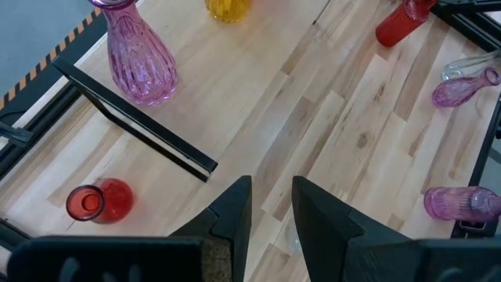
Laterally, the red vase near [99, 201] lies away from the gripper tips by 201 millimetres to the left.
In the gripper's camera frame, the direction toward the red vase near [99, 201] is down.
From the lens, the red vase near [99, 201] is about 313 millimetres away.
